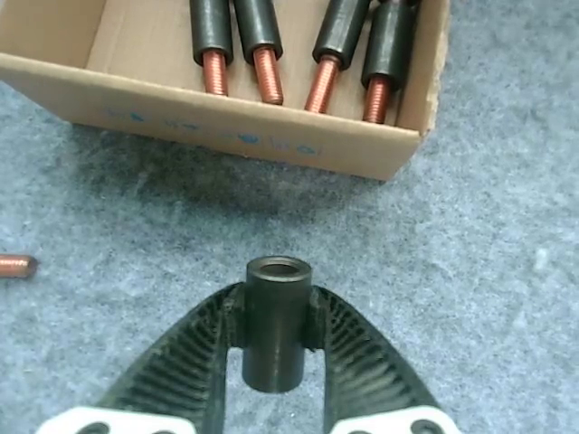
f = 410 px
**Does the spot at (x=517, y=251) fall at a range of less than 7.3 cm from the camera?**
No

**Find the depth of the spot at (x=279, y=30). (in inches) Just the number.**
7.7

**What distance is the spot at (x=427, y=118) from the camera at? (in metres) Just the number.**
0.135

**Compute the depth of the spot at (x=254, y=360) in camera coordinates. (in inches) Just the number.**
4.6

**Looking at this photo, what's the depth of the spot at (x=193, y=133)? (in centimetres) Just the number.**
16.7

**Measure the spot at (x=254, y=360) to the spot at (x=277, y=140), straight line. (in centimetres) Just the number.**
7.9

